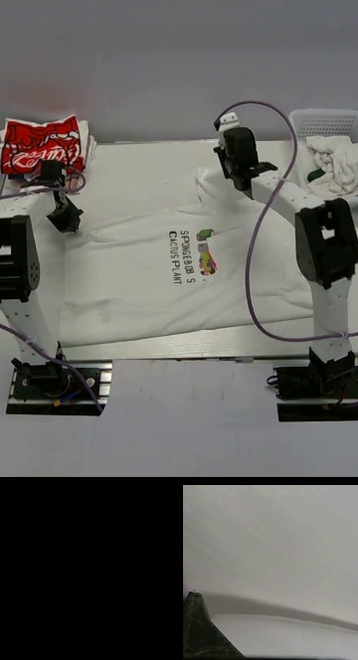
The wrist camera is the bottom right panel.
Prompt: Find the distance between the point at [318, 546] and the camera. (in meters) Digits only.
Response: 0.175

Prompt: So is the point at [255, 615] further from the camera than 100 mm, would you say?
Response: Yes

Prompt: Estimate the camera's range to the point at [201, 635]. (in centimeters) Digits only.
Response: 9.2

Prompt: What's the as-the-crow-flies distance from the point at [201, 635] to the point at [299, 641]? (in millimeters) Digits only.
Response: 120

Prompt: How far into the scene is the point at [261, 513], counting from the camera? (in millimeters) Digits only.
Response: 155

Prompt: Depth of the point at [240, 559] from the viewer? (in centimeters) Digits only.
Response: 16.4

